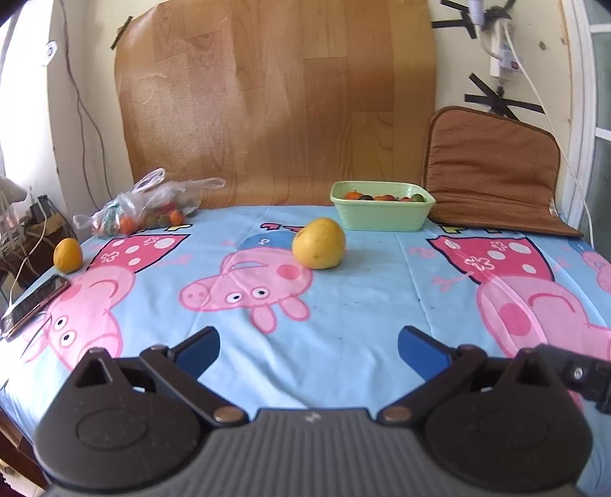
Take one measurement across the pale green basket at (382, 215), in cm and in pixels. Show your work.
Actual size ≈ 15.3 cm
Edge pixels: (333, 204), (431, 208)
Size in the image = sqrt((431 - 333)^2 + (208 - 204)^2) = 98 px
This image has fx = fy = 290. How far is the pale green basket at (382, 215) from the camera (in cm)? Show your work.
Depth = focal length * actual size / size in the image = 290 * 15.3 / 98 = 45.3 cm
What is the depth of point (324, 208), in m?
0.56
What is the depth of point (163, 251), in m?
0.42
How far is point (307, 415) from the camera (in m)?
0.06
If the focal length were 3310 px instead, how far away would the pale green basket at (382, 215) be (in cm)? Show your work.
Depth = focal length * actual size / size in the image = 3310 * 15.3 / 98 = 516.8 cm
